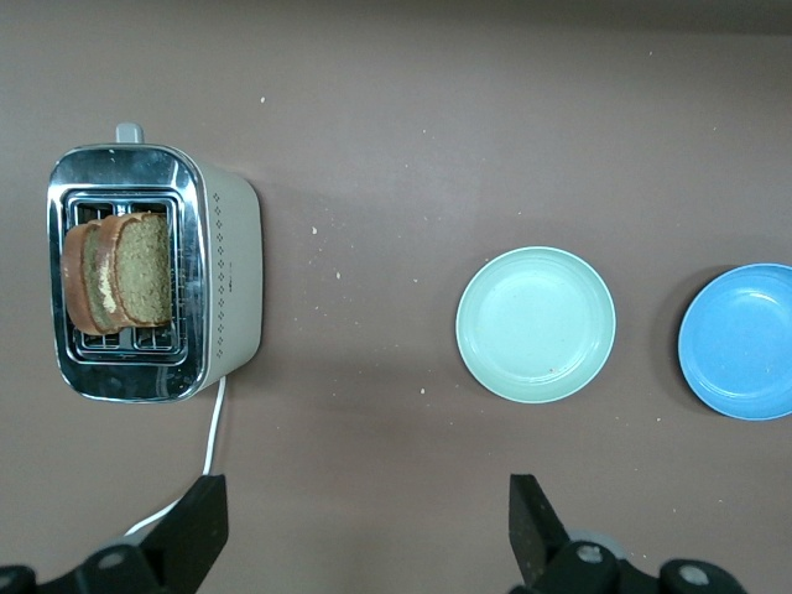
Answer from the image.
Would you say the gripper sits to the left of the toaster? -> no
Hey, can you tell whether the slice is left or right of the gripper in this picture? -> left
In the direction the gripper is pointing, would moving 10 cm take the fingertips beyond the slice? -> no
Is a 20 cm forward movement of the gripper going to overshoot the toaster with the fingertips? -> no
